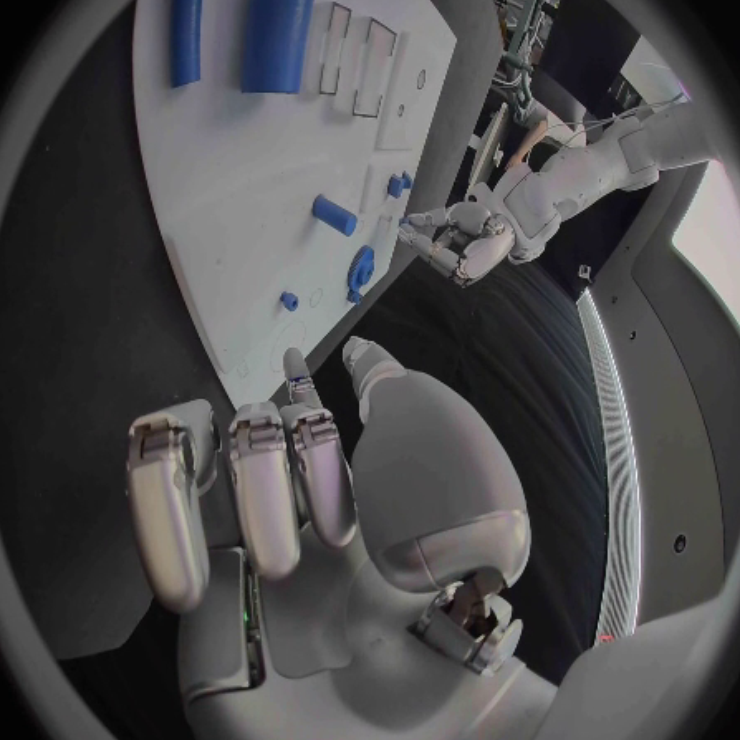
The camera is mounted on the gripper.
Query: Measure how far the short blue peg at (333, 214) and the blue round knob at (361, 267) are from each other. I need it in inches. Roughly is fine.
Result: 6 inches
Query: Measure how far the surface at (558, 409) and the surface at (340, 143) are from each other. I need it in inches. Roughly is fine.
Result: 58 inches
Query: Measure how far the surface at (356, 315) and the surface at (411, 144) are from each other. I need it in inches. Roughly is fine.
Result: 11 inches
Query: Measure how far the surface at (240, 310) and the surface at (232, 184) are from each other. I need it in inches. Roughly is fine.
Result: 3 inches
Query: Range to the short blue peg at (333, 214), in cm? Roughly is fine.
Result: 16 centimetres
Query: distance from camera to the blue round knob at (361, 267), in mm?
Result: 319 millimetres
